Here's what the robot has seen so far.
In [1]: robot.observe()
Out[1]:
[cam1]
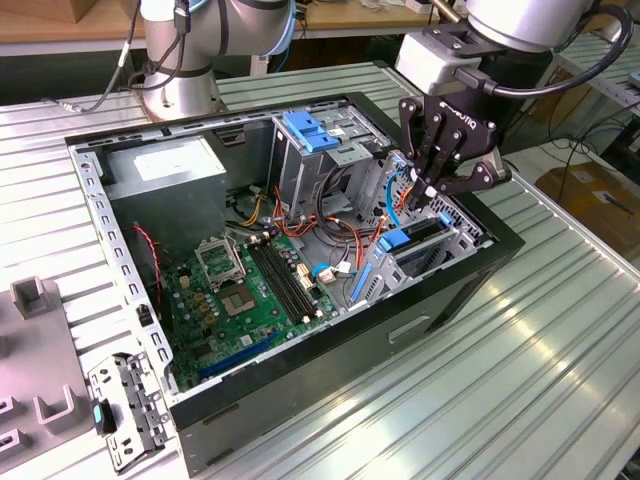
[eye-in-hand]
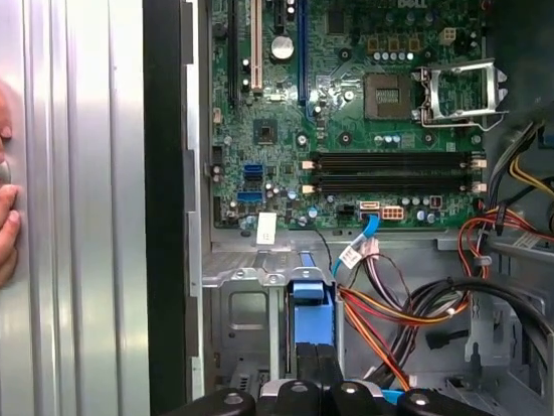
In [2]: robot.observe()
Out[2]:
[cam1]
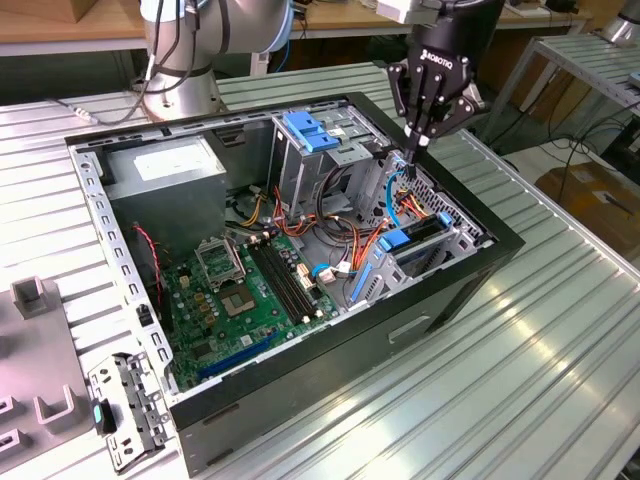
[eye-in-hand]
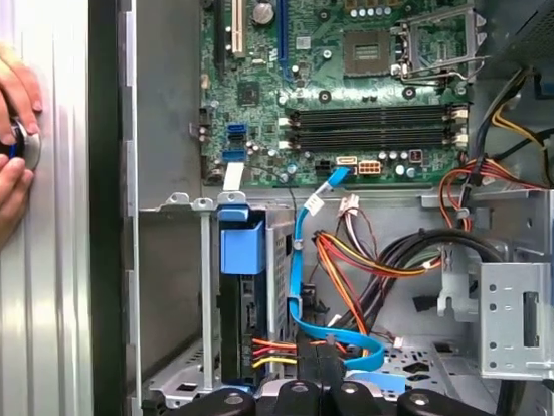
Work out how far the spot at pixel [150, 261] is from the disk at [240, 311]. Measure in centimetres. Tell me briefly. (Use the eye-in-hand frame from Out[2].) Just about 9.5 centimetres.
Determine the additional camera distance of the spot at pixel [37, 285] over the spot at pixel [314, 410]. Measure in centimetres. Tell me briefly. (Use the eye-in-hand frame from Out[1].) 28.6 centimetres, approximately.
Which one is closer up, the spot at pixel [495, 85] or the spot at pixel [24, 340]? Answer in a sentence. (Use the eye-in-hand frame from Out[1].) The spot at pixel [495, 85] is closer to the camera.
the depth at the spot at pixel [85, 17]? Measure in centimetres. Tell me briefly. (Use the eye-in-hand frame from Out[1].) 37.6 centimetres, roughly.
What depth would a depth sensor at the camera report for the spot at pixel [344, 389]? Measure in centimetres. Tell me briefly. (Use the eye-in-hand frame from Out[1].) About 11.3 centimetres from the camera.
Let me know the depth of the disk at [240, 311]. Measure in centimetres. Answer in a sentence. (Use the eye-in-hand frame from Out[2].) I'd say 23.9 centimetres.
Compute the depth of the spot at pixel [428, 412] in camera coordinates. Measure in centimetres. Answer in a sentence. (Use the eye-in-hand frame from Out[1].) It's roughly 10.2 centimetres from the lens.
